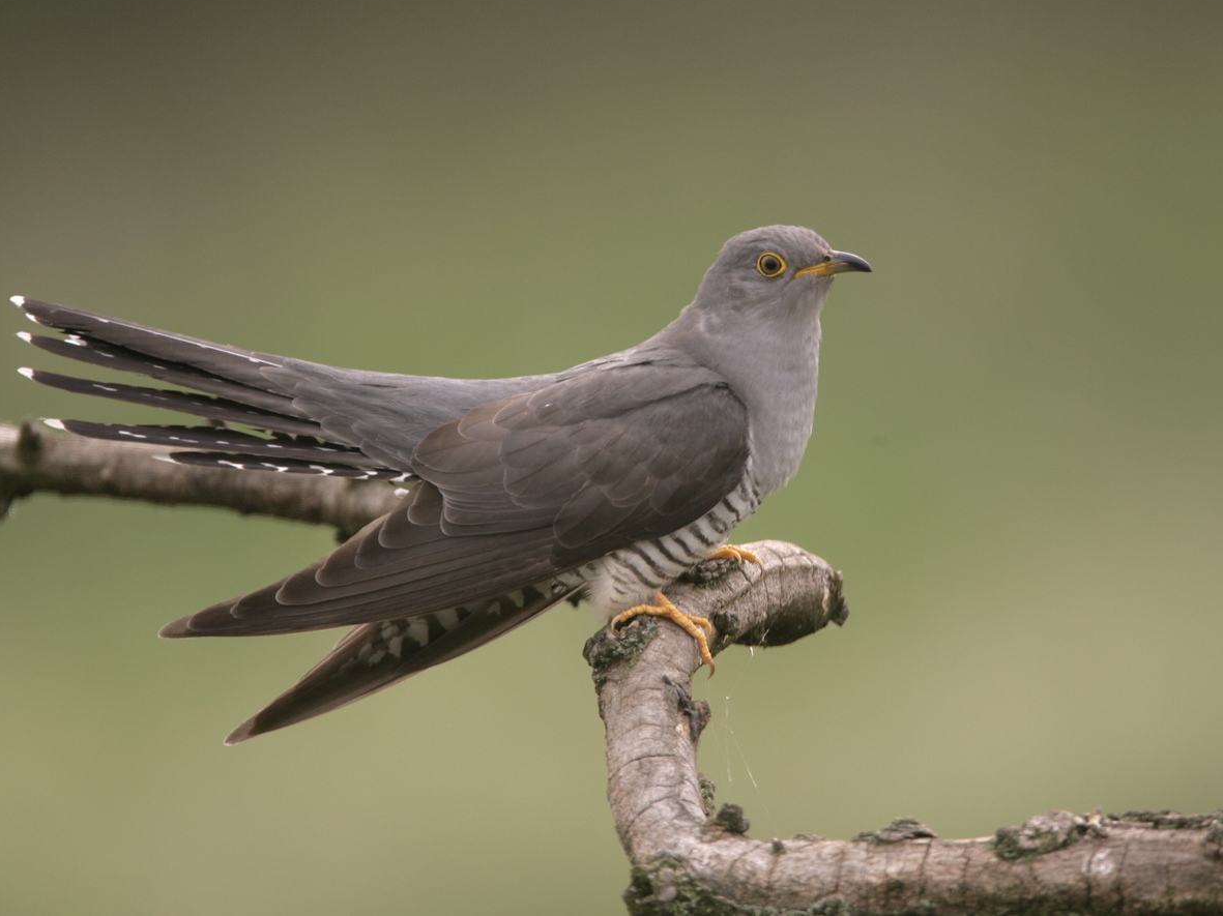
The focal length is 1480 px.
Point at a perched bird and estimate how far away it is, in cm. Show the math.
Location: (491, 466)
Edge pixels: (60, 425), (809, 419)
Size in the image = √((809 - 60)² + (425 - 419)²) = 749 px
True size ≈ 27.0 cm
Depth = focal length × true size / size in the image = 1480 × 27.0 / 749 = 53.4 cm
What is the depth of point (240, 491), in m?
0.638
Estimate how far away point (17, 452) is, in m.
0.626
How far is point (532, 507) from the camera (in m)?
0.525
